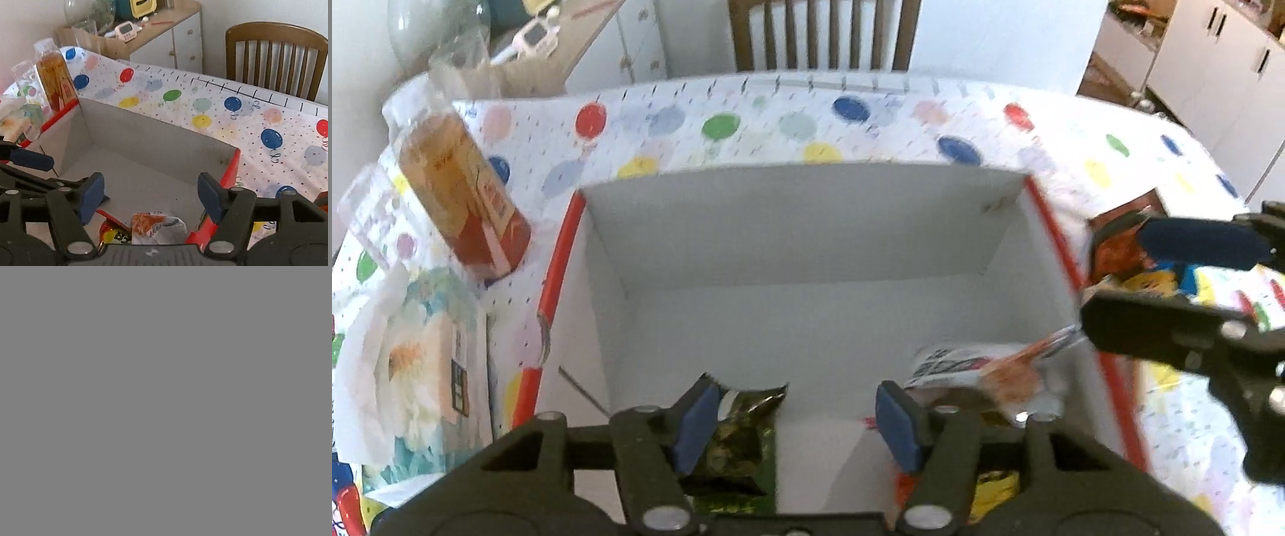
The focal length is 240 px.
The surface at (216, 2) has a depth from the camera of one hundred centimetres.
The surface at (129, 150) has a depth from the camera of thirty-nine centimetres.
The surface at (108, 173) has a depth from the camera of thirty-nine centimetres.
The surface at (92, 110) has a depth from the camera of thirty-eight centimetres.
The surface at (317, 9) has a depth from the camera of seventy-seven centimetres.
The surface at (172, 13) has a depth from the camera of one hundred centimetres.
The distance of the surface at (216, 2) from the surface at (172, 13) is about twenty-two centimetres.
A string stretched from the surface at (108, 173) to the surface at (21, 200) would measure thirty-two centimetres.
